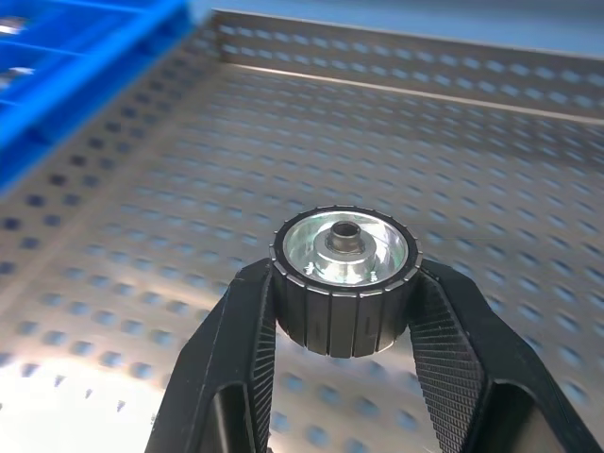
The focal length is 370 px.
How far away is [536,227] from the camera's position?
0.21m

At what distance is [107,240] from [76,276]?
0.02 metres

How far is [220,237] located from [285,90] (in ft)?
0.49

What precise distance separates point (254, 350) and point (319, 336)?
0.03m

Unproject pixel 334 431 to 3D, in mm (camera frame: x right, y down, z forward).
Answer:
(15, 80, 144)

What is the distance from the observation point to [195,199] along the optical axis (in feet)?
0.73

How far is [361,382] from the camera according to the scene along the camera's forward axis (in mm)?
154

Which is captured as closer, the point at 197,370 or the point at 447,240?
the point at 197,370

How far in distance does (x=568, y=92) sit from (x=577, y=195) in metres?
0.09

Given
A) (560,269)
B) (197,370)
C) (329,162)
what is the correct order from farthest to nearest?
(329,162) > (560,269) > (197,370)

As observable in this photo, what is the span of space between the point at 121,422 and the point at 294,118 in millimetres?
212

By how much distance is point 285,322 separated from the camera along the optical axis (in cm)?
8.9

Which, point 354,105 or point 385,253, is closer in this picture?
point 385,253

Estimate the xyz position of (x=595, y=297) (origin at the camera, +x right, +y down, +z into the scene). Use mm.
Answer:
(145, 35, 178)

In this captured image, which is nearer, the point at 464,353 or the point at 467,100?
the point at 464,353

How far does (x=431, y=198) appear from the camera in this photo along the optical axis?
22.2 cm

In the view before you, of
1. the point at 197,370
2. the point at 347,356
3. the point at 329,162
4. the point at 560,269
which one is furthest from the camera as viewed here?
the point at 329,162

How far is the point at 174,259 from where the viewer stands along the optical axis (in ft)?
0.64

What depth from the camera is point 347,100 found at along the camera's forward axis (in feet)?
0.94

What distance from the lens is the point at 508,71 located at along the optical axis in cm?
26.6

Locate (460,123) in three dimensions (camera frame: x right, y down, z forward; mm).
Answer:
(118, -73, 266)

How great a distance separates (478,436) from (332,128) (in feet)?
0.75

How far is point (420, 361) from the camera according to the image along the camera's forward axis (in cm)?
8.4
